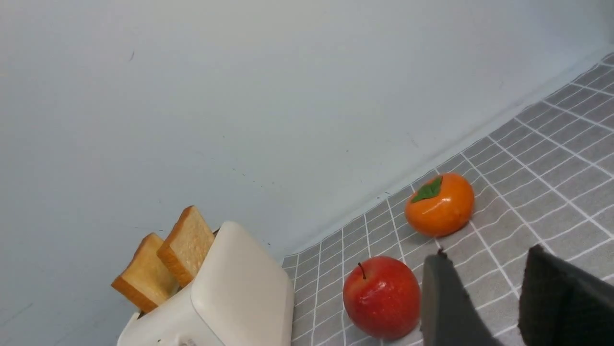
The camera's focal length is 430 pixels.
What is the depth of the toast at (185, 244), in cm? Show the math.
Real span ≈ 5.3 cm
Endpoints: (169, 234), (205, 257)
Apparent span = sqrt((205 - 169)^2 + (257 - 234)^2) = 43 px
Depth = focal length * real span / apparent span = 430 * 5.3 / 43 = 53.0 cm
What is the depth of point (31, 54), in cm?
71.3
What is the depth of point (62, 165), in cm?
79.2
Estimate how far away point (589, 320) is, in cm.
8.7
